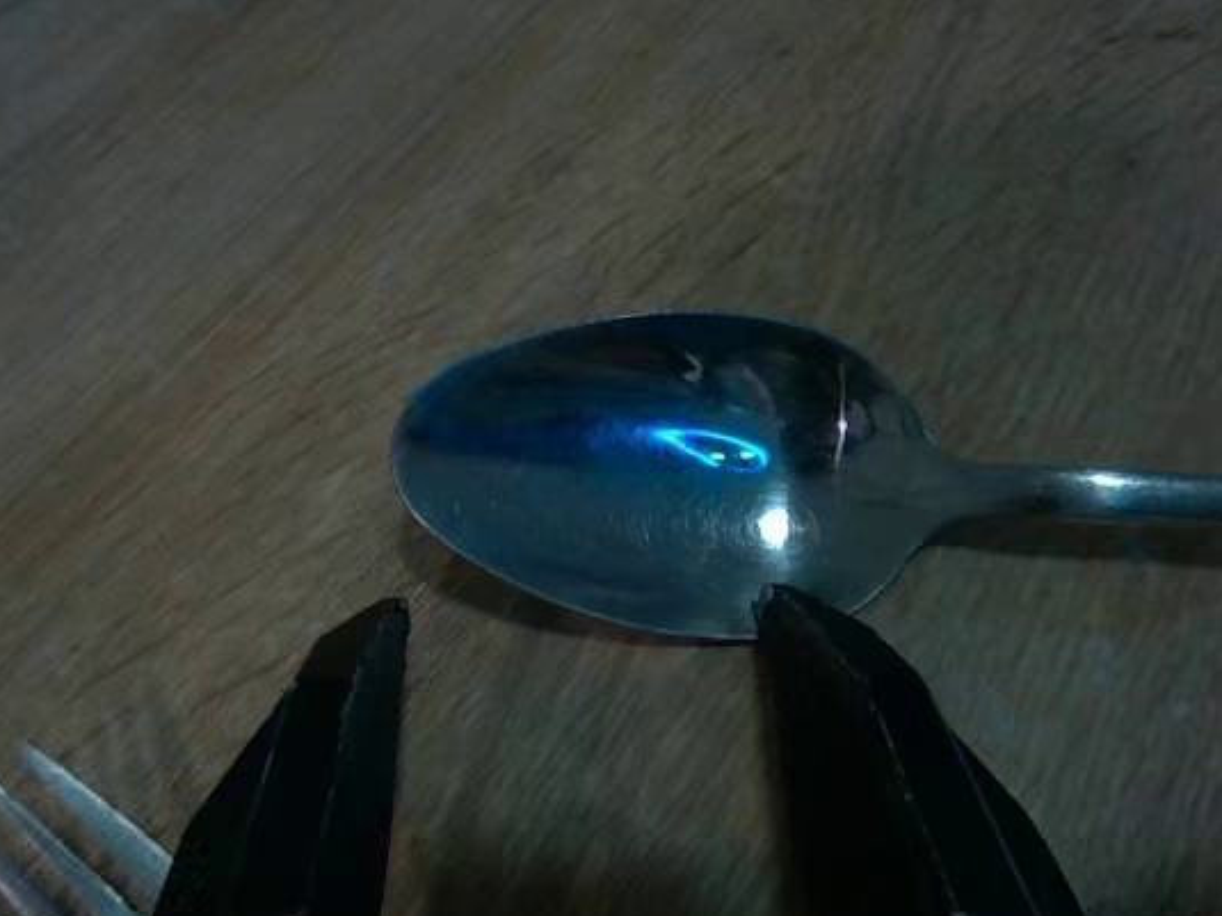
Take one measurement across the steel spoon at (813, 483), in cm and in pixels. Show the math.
Real span ≈ 3.2 cm
Edges: (813, 332), (813, 595)
Apparent span = 595 − 332 = 263 px
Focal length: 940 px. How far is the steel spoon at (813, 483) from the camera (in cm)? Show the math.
Distance = focal length × real span / apparent span = 940 × 3.2 / 263 = 11.4 cm
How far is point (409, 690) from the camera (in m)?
0.122
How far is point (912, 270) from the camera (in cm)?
14.3
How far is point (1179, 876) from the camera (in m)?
0.092
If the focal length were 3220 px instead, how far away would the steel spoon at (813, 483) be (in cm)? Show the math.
Distance = focal length × real span / apparent span = 3220 × 3.2 / 263 = 39.2 cm
